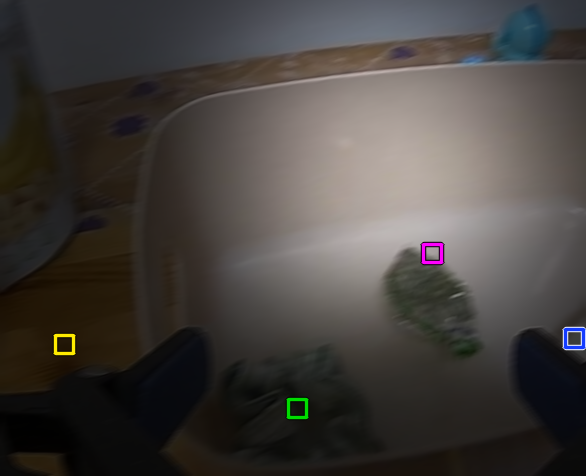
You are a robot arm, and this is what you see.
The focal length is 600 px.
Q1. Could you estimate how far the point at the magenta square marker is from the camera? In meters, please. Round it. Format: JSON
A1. {"value_m": 0.37}

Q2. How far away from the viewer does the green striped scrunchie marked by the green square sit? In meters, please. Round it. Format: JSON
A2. {"value_m": 0.27}

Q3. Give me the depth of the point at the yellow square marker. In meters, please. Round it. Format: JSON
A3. {"value_m": 0.34}

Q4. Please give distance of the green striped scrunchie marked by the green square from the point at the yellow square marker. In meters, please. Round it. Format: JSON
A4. {"value_m": 0.15}

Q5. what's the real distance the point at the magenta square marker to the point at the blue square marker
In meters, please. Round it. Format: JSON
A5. {"value_m": 0.11}

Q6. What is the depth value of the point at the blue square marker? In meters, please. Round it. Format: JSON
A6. {"value_m": 0.28}

